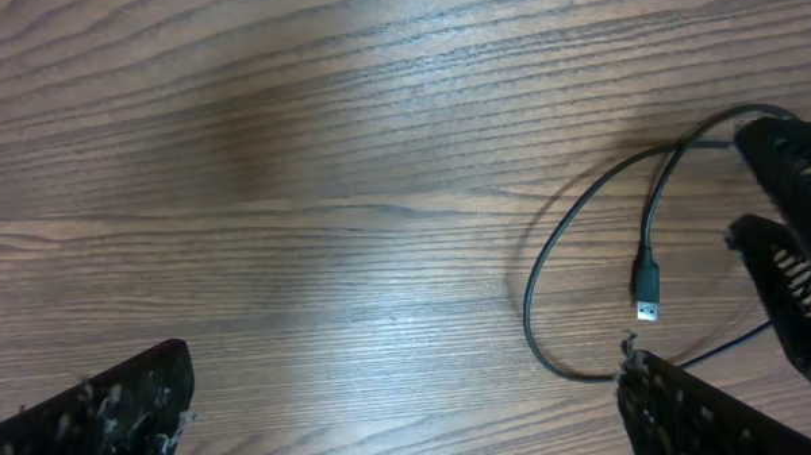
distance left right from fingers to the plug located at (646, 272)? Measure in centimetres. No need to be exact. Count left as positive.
-15
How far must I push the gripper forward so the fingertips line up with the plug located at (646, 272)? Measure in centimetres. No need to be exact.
17
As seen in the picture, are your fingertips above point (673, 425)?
yes
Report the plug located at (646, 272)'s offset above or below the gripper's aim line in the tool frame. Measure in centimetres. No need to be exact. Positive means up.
-9
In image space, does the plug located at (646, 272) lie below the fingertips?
no
